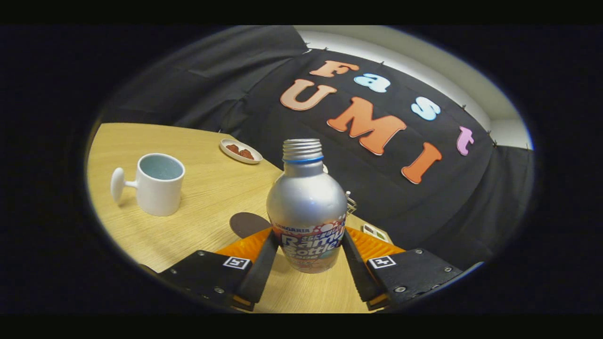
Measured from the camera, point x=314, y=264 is 12.4 cm away.
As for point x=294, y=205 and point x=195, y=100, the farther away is point x=195, y=100.
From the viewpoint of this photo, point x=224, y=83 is 58.5 cm away.
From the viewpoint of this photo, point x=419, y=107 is 57.9 cm away.
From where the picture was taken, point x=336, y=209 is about 10.4 cm away.
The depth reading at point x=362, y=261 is 8.2 cm.
